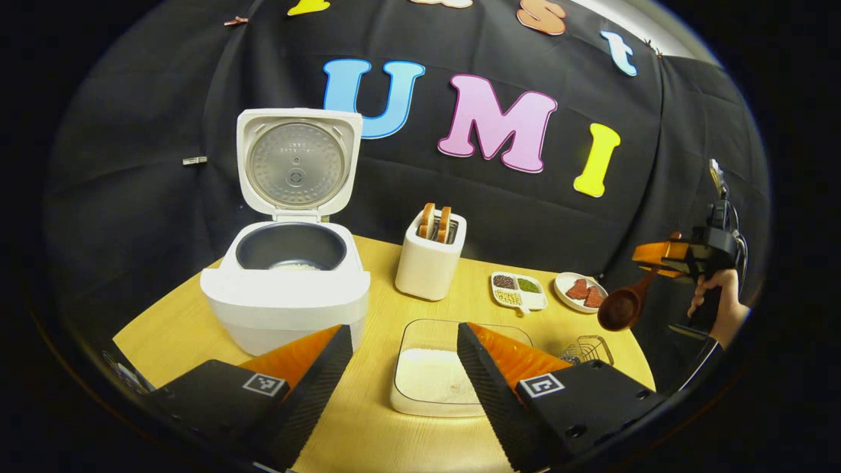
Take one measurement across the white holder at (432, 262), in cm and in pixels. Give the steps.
Real size ≈ 12.1 cm
Edge pixels: (403, 244), (459, 259)
Size in the image = √((459 − 403)² + (259 − 244)²) = 58 px
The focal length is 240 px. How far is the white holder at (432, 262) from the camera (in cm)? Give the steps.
Depth = focal length × real size / size in the image = 240 × 12.1 / 58 = 50.1 cm
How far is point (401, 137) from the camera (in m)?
0.711
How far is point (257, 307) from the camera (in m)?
0.219
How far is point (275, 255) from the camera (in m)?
0.471
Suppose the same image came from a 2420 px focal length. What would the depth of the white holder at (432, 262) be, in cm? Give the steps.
Depth = focal length × real size / size in the image = 2420 × 12.1 / 58 = 504.9 cm
